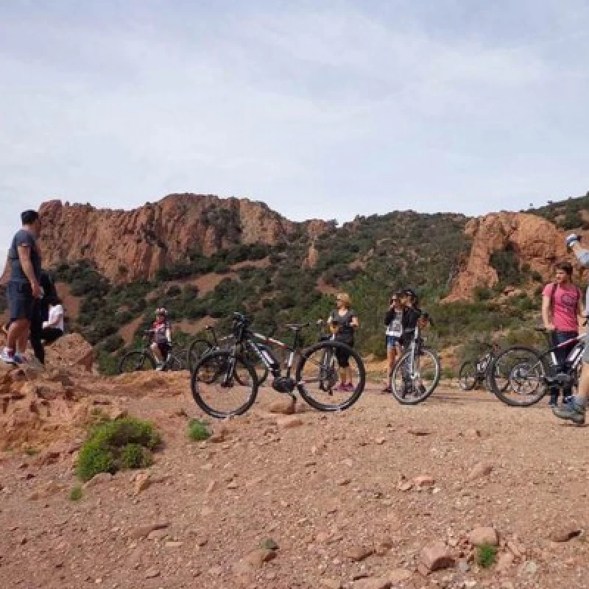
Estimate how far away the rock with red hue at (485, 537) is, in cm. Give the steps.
Edge pixels: (467, 536), (498, 535)
Real size ≈ 17.2 cm
Size in pixels = √((498 − 467)² + (536 − 535)²) = 31 px
Focal length ≈ 590 px
Distance from the camera = focal length × real size ÷ size in pixels = 590 × 17.2 ÷ 31 = 327.4 cm
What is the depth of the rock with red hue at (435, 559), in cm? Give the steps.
Edge pixels: (419, 557), (455, 557)
Real size ≈ 19.4 cm
Size in pixels = 455 − 419 = 36 px
Distance from the camera = focal length × real size ÷ size in pixels = 590 × 19.4 ÷ 36 = 317.9 cm
